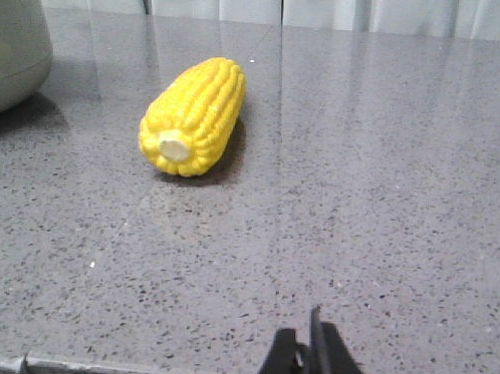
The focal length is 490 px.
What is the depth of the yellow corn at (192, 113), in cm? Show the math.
Real size ≈ 4.8 cm
Edge pixels: (156, 99), (232, 129)
Size in the image = √((232 − 156)² + (129 − 99)²) = 82 px
Depth = focal length × real size / size in the image = 490 × 4.8 / 82 = 28.7 cm
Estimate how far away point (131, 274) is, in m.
0.23
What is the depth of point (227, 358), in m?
0.19
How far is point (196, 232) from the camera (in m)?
0.26
